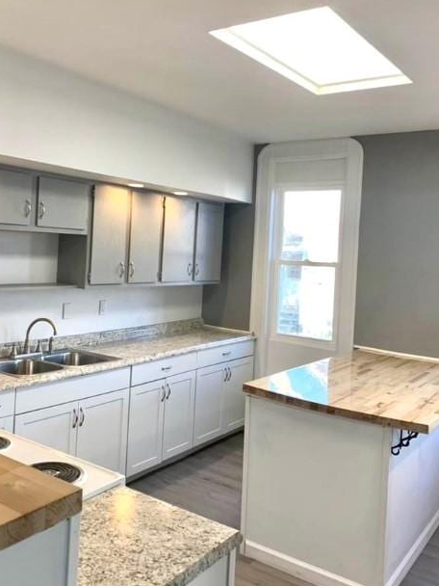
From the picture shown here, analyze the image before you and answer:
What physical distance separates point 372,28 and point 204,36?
707 mm

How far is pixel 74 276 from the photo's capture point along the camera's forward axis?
362 cm

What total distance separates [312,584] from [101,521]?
1.73 metres

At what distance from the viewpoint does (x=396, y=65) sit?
2648 millimetres

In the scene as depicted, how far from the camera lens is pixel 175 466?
4.05 m

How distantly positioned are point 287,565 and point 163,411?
137cm

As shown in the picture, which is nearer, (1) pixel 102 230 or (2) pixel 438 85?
(2) pixel 438 85

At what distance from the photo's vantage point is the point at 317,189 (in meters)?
4.58

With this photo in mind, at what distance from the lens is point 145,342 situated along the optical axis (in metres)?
4.26

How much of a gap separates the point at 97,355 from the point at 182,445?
3.27 feet

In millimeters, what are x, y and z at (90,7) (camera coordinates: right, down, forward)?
(-506, -1123, 2097)

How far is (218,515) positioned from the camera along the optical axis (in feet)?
11.0

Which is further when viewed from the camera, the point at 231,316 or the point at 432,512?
the point at 231,316

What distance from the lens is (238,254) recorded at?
498 centimetres

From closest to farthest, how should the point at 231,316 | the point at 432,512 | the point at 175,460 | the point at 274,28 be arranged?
the point at 274,28 → the point at 432,512 → the point at 175,460 → the point at 231,316

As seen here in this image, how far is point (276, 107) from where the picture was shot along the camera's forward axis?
139 inches

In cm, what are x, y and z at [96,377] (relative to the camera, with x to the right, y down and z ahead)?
(-74, 51, 330)

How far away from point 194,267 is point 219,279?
18.6 inches

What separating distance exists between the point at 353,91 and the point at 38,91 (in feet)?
5.76

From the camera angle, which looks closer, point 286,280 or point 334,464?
point 334,464

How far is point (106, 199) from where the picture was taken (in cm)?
363

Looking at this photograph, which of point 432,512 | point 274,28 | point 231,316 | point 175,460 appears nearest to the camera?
point 274,28

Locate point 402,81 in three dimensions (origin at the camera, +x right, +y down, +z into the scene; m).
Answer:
(0.99, -1.14, 2.94)
